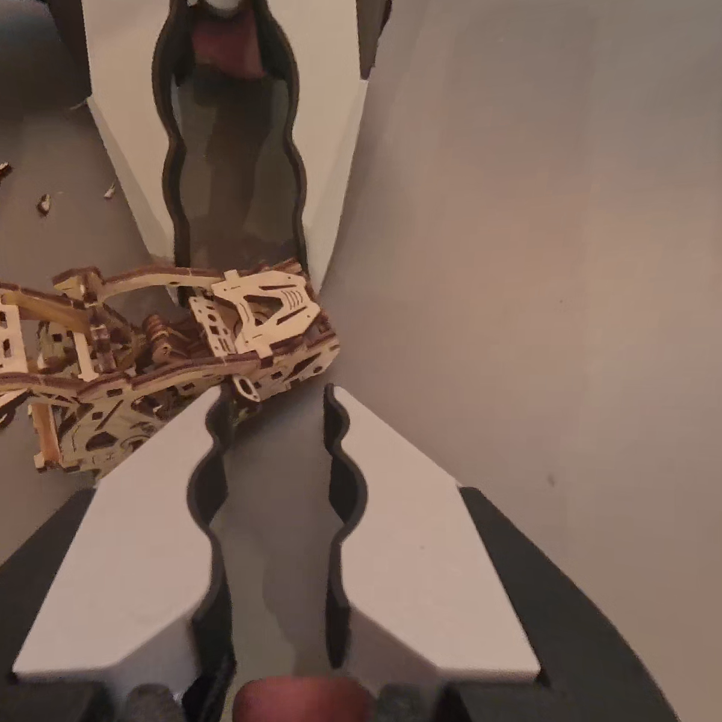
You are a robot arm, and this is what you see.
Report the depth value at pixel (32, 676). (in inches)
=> Relative to the camera, pixel (32, 676) sits at a depth of 1.9 in.
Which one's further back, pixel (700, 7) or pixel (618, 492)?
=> For pixel (700, 7) versus pixel (618, 492), the deeper object is pixel (700, 7).
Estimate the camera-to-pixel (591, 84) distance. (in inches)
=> Pixel (591, 84) sits 8.1 in from the camera.
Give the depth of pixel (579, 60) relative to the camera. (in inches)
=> Pixel (579, 60) lies at roughly 8.3 in from the camera.
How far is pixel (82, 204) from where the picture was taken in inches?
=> From where the picture was taken, pixel (82, 204) is about 8.9 in away.
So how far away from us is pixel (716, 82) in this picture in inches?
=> The range from the camera to pixel (716, 82) is 7.8 in.
